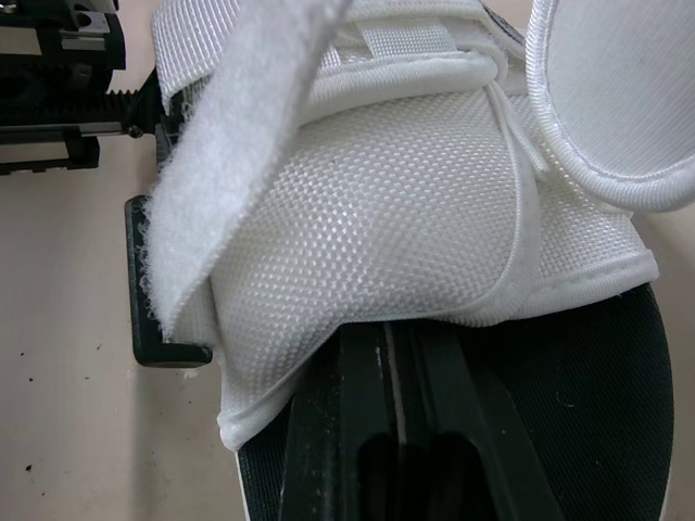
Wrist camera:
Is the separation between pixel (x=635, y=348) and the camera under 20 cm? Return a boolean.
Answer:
true
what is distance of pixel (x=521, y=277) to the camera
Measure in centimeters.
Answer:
7.6 cm
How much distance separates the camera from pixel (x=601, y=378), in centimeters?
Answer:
8.9 cm
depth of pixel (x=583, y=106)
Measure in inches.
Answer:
3.2 in
